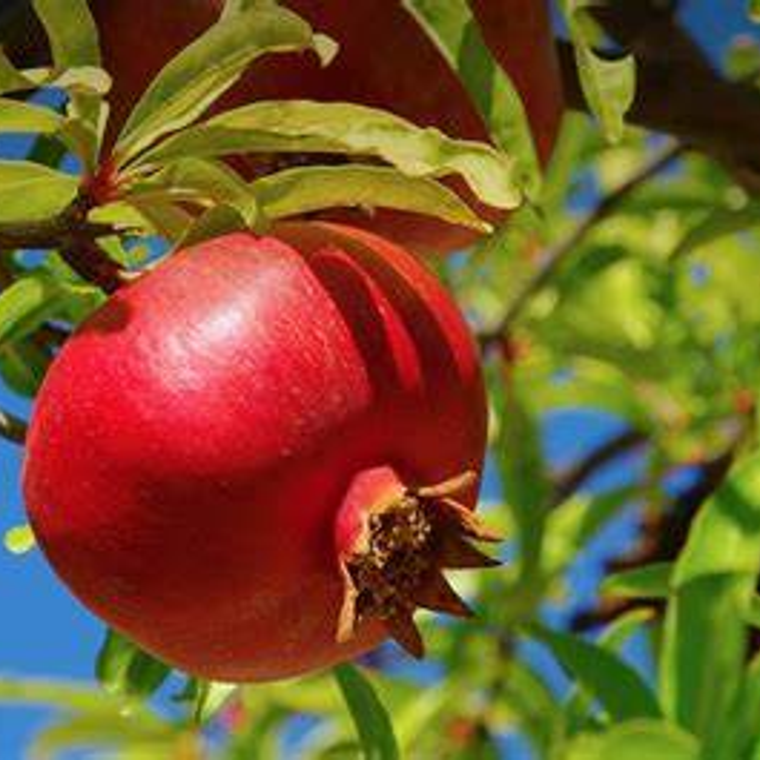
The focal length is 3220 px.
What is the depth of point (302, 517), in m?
0.597
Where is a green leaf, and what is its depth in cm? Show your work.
Location: (348, 141)
Edge pixels: (144, 156), (509, 164)
Apparent size = sqrt((509 - 144)**2 + (164 - 156)**2) = 365 px
True size ~ 6.9 cm
Distance = focal length * true size / apparent size = 3220 * 6.9 / 365 = 60.9 cm
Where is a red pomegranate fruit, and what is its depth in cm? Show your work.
Location: (265, 454)
Edge pixels: (70, 586), (460, 316)
Apparent size = sqrt((460 - 70)**2 + (586 - 316)**2) = 474 px
True size ~ 8.8 cm
Distance = focal length * true size / apparent size = 3220 * 8.8 / 474 = 59.8 cm
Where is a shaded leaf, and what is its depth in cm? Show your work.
Location: (359, 193)
Edge pixels: (253, 184), (488, 225)
Apparent size = sqrt((488 - 253)**2 + (225 - 184)**2) = 239 px
True size ~ 4.6 cm
Distance = focal length * true size / apparent size = 3220 * 4.6 / 239 = 62.0 cm
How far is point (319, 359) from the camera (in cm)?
59.3
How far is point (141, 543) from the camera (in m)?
0.593
